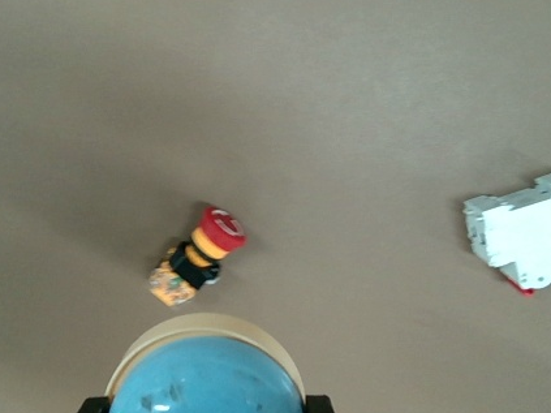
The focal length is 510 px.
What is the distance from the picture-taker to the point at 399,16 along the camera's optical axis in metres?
0.355

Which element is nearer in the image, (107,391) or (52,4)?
(107,391)

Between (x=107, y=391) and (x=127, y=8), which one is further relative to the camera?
(x=127, y=8)

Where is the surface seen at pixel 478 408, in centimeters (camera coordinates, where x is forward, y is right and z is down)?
(42.5, 17.0, 17.0)

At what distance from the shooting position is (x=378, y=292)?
0.400 m

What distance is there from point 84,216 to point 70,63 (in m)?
0.114

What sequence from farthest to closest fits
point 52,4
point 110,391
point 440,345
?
point 440,345 → point 52,4 → point 110,391

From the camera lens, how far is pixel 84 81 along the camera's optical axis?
360 mm

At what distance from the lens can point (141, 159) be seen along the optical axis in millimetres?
374

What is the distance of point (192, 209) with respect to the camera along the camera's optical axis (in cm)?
38.3

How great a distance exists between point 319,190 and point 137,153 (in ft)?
0.456

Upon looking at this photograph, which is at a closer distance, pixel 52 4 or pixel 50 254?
pixel 52 4

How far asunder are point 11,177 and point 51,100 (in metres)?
0.069

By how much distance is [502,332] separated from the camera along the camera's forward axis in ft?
1.342

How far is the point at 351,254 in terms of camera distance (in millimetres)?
393

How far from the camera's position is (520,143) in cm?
37.6

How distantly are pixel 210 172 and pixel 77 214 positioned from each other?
0.359ft

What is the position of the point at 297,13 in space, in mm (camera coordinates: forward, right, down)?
(353, 14, -131)

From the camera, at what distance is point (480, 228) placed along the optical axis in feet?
1.192

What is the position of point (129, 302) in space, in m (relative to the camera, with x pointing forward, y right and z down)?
(0.400, -0.119, 0.079)

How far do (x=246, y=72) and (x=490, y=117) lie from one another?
0.176 metres

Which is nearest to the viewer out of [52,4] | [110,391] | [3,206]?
[110,391]

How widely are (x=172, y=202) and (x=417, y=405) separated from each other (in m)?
0.265
